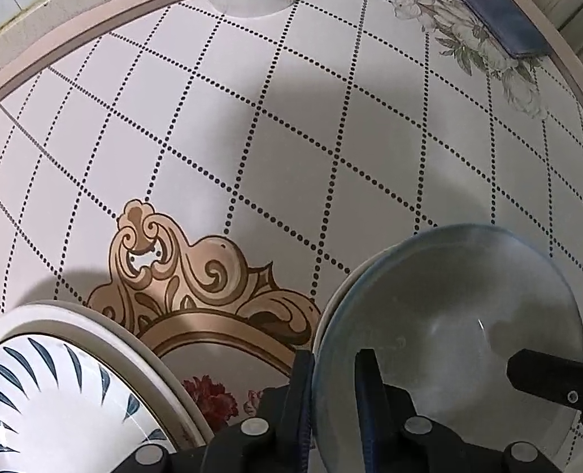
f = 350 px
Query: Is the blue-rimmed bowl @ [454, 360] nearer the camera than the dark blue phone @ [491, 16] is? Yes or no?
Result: Yes.
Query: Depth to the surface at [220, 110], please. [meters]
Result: Approx. 0.215 meters.
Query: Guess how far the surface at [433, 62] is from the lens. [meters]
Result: Approx. 0.229 meters.
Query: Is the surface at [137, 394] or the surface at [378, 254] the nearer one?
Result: The surface at [137, 394].
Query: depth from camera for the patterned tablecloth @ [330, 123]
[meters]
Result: Approx. 0.213 meters.
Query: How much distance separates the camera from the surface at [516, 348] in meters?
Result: Approx. 0.122 meters.
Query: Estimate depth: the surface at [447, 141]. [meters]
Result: Approx. 0.213 meters.
